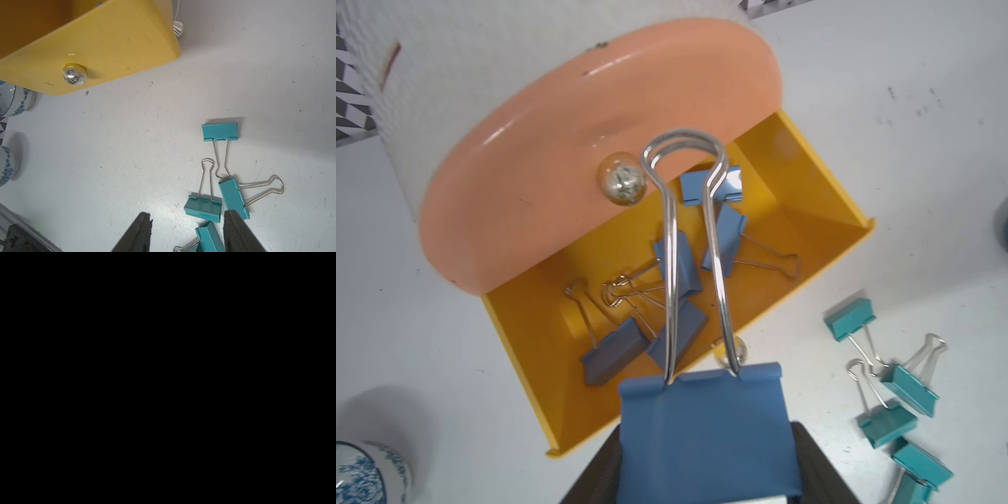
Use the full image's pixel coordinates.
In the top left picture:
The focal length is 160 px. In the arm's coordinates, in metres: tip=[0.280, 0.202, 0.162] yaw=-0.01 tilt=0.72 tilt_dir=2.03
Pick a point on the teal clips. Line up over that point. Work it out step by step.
Teal clips: at (221, 130)
Where the gripper would land: (211, 178)
Error right in the picture ≈ 0.016 m
Error up in the picture ≈ 0.064 m
Picture right, in the arm's axes = (cos(yaw), sin(yaw)) = (cos(-0.01), sin(-0.01)) = (1.000, -0.010)
Picture up, in the arm's axes = (-sin(yaw), cos(yaw)) = (0.010, 1.000)
Move = error right × picture right + error up × picture up = 0.016 × (1.000, -0.010) + 0.064 × (0.010, 1.000) = (0.017, 0.064) m
Target = tip + move = (0.280, 0.202) + (0.017, 0.064) = (0.297, 0.266) m
Length of the move = √(0.017² + 0.064²) = 0.066 m
Already lined up (within 0.02 m)? 0.066 ≥ 0.02, so no
